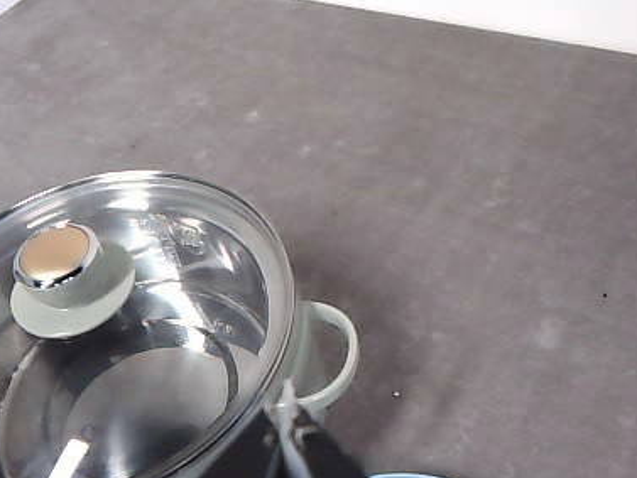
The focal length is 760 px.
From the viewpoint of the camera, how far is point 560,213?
0.62m

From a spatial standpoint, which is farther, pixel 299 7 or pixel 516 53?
pixel 299 7

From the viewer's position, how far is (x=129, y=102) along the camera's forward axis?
800mm

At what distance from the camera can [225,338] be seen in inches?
21.12

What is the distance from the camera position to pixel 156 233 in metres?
0.51

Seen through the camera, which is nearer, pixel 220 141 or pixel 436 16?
pixel 220 141

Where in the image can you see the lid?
(93,342)

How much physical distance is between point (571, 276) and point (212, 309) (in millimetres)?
266

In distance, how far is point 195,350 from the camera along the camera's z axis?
21.42 inches

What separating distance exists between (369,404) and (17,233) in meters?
0.26

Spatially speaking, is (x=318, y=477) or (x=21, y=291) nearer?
(x=318, y=477)

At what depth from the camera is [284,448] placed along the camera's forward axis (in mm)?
110

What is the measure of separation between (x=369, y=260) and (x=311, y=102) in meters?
0.22

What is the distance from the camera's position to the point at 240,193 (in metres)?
0.68

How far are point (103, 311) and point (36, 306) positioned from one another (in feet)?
0.12

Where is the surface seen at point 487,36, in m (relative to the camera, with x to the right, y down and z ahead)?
(0.170, -0.204, 0.791)

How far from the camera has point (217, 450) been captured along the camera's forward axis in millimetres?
376

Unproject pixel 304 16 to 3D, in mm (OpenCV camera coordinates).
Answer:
(-16, -248, 864)
